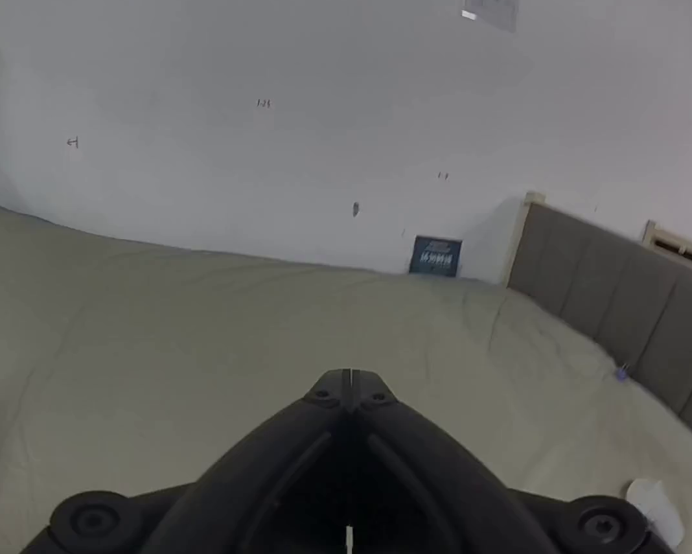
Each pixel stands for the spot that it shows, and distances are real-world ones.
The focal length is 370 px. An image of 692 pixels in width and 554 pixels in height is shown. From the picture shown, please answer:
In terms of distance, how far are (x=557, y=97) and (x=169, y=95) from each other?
1.35m

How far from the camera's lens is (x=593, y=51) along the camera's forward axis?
40.94 inches

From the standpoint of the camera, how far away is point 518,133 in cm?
113.5

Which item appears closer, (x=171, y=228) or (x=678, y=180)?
(x=171, y=228)

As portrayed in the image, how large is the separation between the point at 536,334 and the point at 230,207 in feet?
3.15

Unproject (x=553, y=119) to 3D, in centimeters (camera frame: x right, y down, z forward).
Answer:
(77.0, -55.6, 113.1)

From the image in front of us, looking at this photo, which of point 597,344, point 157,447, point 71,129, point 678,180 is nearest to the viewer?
point 157,447

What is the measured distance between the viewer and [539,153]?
117.2 cm

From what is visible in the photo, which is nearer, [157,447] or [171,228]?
[157,447]

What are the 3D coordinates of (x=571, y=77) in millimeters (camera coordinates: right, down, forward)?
(864, -723, 1076)

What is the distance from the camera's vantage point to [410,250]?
124.6cm

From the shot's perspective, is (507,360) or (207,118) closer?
(507,360)

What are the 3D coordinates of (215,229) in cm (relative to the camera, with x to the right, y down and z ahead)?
(-41.9, -14.4, 112.7)

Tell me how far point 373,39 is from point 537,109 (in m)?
0.65

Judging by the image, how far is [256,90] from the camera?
3.230 ft

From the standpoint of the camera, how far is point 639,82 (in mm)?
1099

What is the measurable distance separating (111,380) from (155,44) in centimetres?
97.8

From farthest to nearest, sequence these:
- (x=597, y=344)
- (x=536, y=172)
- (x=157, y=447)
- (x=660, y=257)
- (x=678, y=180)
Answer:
(x=678, y=180) → (x=536, y=172) → (x=597, y=344) → (x=660, y=257) → (x=157, y=447)

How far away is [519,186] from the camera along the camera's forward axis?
1209mm

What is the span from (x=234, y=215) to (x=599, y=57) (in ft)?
4.98

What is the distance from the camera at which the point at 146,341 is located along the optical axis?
1.987 ft

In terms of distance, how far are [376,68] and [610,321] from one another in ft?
3.21

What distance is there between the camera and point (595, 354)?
73.7 centimetres
